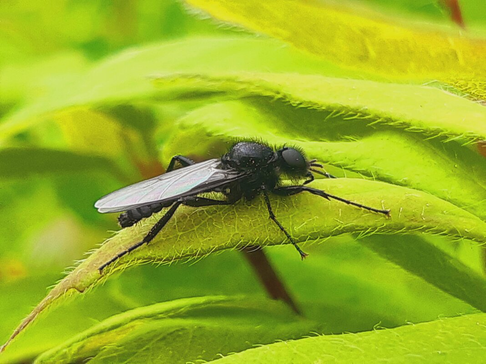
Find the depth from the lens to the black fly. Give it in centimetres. 4.9 cm
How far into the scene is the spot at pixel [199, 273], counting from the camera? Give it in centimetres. 5.4 cm
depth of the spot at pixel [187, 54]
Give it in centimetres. 5.0 cm
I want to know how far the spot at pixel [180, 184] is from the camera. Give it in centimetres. 4.7 cm
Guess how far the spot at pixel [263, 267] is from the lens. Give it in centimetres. 4.9 cm
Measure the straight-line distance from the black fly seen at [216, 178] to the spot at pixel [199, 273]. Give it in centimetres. 0.7 cm
